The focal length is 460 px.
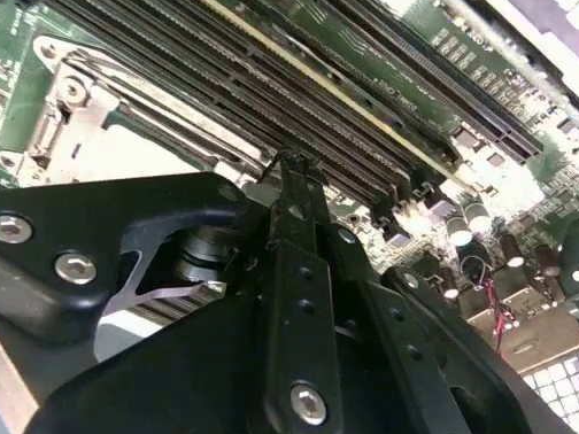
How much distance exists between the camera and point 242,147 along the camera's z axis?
0.163 meters

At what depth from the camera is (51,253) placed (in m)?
0.068

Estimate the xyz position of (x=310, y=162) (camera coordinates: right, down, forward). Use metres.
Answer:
(0.007, -0.019, 0.157)

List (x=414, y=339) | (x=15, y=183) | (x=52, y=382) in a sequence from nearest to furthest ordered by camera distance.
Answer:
(x=52, y=382) → (x=414, y=339) → (x=15, y=183)

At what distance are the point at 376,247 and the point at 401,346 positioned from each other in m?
0.113

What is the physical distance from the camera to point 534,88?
145 mm

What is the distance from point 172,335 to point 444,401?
0.148 feet

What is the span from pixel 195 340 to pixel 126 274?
0.026 metres

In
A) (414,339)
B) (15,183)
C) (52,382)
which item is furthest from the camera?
(15,183)

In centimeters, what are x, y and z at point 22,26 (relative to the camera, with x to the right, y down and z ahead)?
(-8.5, -6.0, 13.7)

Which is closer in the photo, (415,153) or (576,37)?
(576,37)

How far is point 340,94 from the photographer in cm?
14.6

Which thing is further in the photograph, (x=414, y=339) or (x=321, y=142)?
(x=321, y=142)

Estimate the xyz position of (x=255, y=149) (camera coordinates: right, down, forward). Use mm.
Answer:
(-12, -24, 163)

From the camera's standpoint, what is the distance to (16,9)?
133mm

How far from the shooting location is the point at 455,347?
102 millimetres

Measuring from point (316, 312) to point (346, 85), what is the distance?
0.289 feet

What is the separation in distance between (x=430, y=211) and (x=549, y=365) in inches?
3.22

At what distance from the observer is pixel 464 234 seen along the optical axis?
17.7cm

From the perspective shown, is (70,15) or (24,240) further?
(70,15)

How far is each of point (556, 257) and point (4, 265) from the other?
193 mm

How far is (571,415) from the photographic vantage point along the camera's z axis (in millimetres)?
169

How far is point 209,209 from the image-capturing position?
3.96 inches
